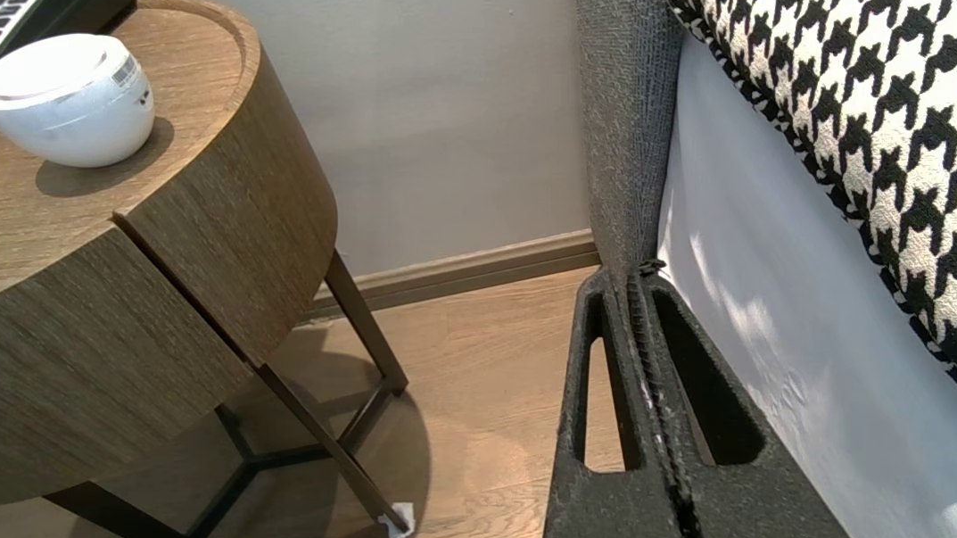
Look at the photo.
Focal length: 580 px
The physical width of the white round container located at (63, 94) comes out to 7.8 cm.
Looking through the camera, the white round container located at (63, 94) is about 30.1 cm away.
